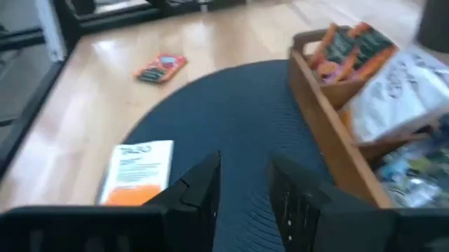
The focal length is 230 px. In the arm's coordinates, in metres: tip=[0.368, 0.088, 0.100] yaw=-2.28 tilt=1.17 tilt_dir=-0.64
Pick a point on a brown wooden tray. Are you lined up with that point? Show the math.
Brown wooden tray: pixel (320, 99)
Where the gripper would land if it went straight down: (257, 241)
Gap right in the picture ~ 0.073 m
Gap up in the picture ~ 0.108 m
Picture right, in the arm's axes = (cos(yaw), sin(yaw)) = (cos(-2.28), sin(-2.28)) = (-0.651, -0.759)
Picture up, in the arm's axes = (-sin(yaw), cos(yaw)) = (0.759, -0.651)
Move = gap right * picture right + gap up * picture up = 0.073 * (-0.651, -0.759) + 0.108 * (0.759, -0.651) = (0.034, -0.126) m
Goal = tip + move = (0.368, 0.088) + (0.034, -0.126) = (0.402, -0.038) m
Distance to move = sqrt(0.034**2 + (-0.126)**2) = 0.131 m
Lined up (within 0.02 m)? 0.131 >= 0.02, so no
